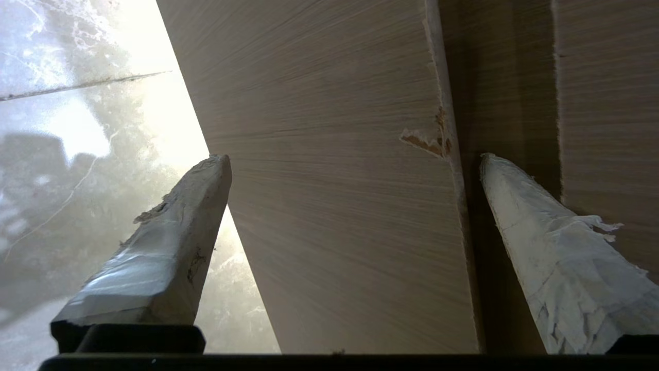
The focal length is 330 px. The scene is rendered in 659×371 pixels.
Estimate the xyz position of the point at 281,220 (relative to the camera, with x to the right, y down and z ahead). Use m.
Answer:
(-0.033, 0.022, 0.220)

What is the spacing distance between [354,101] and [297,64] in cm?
3.9

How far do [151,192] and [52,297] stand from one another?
0.495ft

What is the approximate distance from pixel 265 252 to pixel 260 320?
0.316 m

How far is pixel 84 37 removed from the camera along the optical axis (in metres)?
0.360

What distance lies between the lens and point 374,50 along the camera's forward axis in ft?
0.408

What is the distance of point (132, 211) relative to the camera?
15.84 inches

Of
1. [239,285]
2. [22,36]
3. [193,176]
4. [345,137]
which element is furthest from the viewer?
[239,285]

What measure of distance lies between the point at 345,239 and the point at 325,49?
9.2cm

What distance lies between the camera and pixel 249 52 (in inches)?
7.24

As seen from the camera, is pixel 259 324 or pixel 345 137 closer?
pixel 345 137

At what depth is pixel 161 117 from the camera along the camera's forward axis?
1.351ft

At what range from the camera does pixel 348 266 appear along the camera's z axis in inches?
7.06

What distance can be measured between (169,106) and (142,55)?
0.063m

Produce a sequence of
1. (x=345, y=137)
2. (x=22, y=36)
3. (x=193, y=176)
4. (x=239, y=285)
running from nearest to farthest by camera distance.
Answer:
(x=193, y=176) → (x=345, y=137) → (x=22, y=36) → (x=239, y=285)

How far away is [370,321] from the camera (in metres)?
0.183

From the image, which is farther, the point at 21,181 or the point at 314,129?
the point at 21,181

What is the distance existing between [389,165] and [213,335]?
0.462 meters

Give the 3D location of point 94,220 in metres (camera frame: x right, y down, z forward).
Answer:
(-0.274, 0.040, 0.381)

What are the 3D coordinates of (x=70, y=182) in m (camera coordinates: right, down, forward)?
(-0.289, -0.004, 0.365)

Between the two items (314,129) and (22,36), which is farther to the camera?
(22,36)

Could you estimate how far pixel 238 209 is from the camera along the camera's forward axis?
0.277 m

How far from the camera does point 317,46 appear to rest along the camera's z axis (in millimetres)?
141
